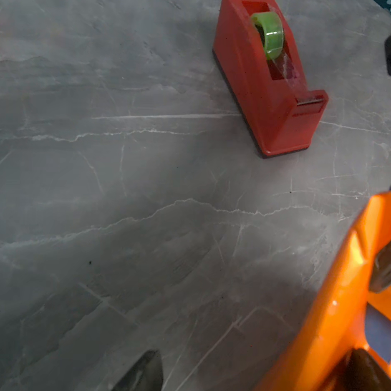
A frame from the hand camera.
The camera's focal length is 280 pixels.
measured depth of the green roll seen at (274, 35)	26.3 centimetres
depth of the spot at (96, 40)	33.2 centimetres
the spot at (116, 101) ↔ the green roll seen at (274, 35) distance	16.2 centimetres
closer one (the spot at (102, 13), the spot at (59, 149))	The spot at (59, 149)
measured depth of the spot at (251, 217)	25.4 centimetres
